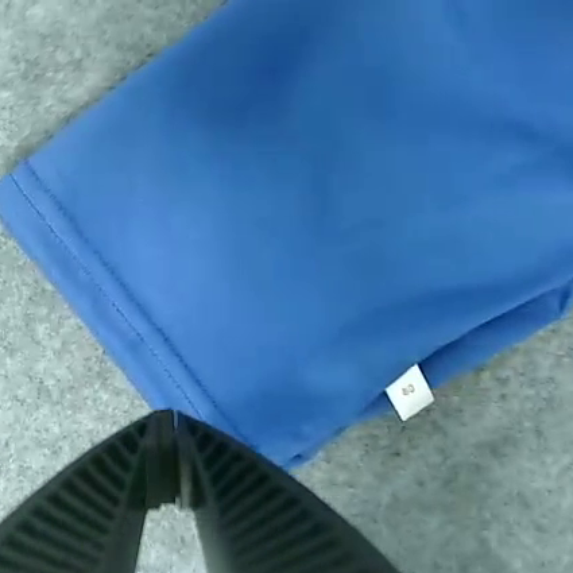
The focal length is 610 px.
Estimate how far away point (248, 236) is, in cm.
21.9
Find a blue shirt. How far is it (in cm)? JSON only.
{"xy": [348, 202], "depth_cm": 21.5}
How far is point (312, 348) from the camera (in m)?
0.226
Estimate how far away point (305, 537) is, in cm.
9.3
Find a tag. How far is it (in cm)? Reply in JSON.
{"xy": [409, 394], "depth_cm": 22.8}
